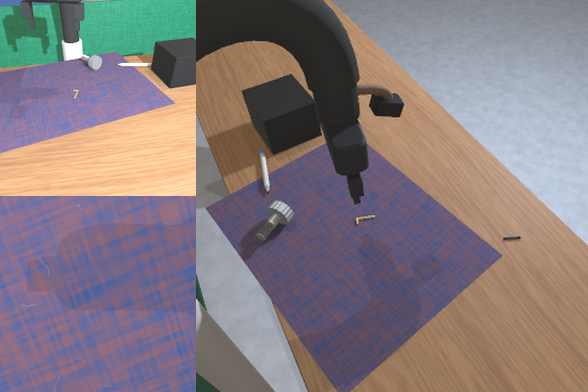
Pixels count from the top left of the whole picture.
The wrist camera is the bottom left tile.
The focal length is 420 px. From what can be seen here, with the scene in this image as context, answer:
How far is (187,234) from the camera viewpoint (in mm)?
292

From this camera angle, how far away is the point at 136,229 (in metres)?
0.284

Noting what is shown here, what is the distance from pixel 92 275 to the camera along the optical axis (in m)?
0.285

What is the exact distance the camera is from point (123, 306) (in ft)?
0.963
